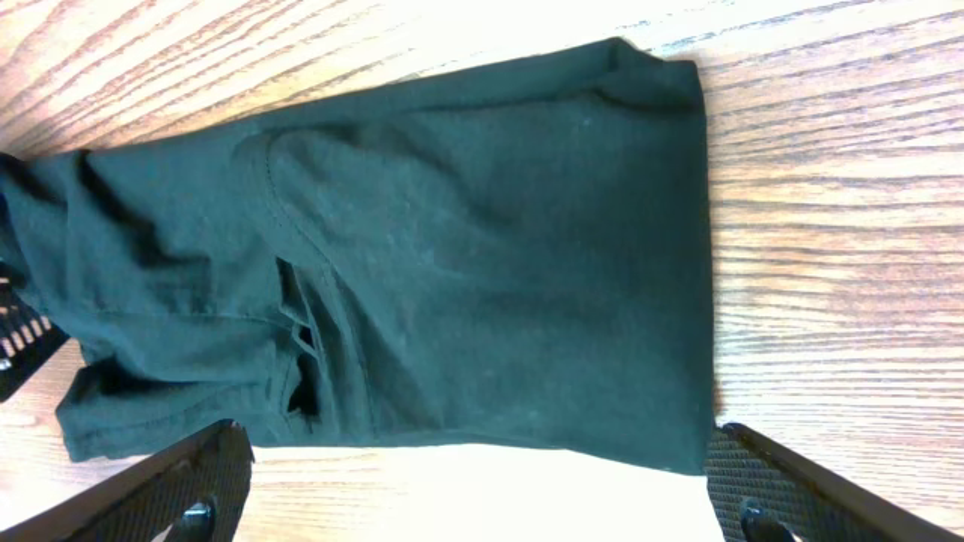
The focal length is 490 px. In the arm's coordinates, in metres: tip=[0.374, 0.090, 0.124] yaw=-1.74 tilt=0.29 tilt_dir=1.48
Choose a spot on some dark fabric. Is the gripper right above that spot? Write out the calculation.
Dark fabric: pixel (389, 265)
Where the gripper would land: (564, 232)
Offset right in the image ~ -0.078 m
Offset up in the image ~ -0.024 m
Image right, in the arm's axes = (cos(yaw), sin(yaw)) = (cos(-1.74), sin(-1.74)) = (-0.168, -0.986)
Image up, in the arm's axes = (-sin(yaw), cos(yaw)) = (0.986, -0.168)
Move = offset right * image right + offset up * image up = -0.078 * (-0.168, -0.986) + (-0.024) * (0.986, -0.168) = (-0.011, 0.081) m
Target = tip + move = (0.374, 0.090) + (-0.011, 0.081) = (0.363, 0.171) m
Length of the move = sqrt((-0.011)**2 + 0.081**2) = 0.082 m
Lined up (within 0.02 m)? 0.082 >= 0.02, so no
